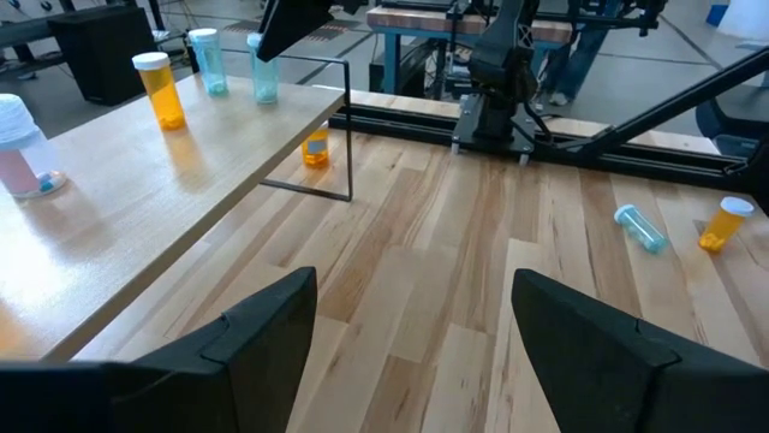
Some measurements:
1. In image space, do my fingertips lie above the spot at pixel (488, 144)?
no
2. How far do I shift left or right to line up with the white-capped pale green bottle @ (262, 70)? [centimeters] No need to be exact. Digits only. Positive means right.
-14
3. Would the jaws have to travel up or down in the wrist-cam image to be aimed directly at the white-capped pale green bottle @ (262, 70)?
up
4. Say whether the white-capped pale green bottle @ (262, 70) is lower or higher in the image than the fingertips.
higher
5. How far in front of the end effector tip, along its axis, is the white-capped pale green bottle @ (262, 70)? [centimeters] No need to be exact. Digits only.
32
